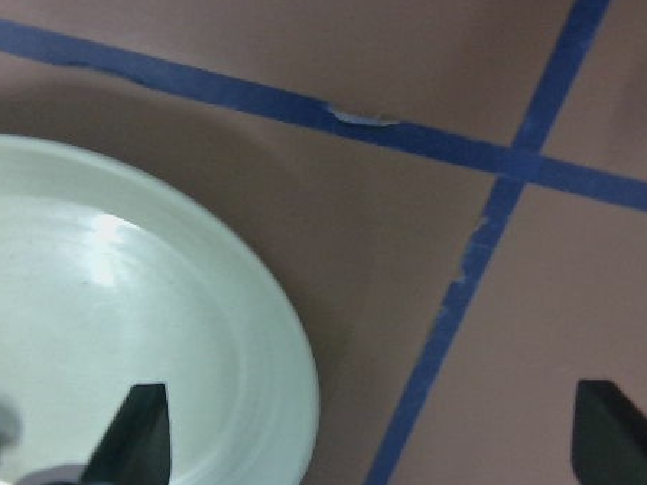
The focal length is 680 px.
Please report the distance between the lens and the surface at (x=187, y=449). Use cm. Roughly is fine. 25 cm.
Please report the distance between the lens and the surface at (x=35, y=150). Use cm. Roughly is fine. 19 cm.
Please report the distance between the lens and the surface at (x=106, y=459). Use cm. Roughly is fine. 11 cm.
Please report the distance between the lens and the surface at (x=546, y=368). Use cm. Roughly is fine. 25 cm.
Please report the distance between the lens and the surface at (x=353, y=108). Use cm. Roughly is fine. 21 cm.
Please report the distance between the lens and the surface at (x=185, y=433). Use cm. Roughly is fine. 25 cm.
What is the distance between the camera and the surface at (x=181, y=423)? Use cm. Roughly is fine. 25 cm.
